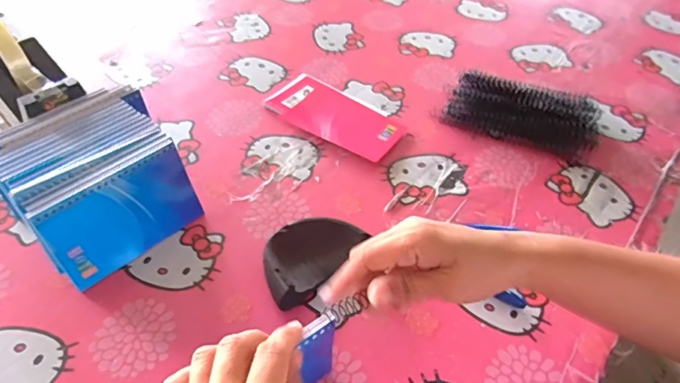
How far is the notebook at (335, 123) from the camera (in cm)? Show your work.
Endpoints: (278, 90), (393, 147)
Actual span ≈ 15.7 cm
Span in the image = sqrt((393 - 278)^2 + (147 - 90)^2) = 128 px
Focal length ≈ 460 px
Depth = focal length * actual span / span in the image = 460 * 15.7 / 128 = 56.4 cm
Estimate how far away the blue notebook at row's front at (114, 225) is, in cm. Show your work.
Endpoints: (49, 258), (191, 182)
Actual span ≈ 14.2 cm
Span in the image = sqrt((191 - 49)^2 + (258 - 182)^2) = 161 px
Depth = focal length * actual span / span in the image = 460 * 14.2 / 161 = 40.6 cm
